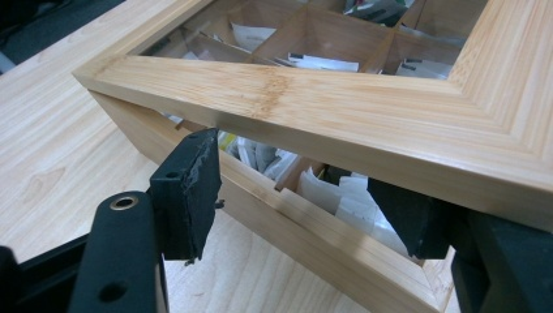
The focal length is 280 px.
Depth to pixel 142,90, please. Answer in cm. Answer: 13.3
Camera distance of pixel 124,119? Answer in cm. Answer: 18.9
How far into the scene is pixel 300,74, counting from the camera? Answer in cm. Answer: 10.1
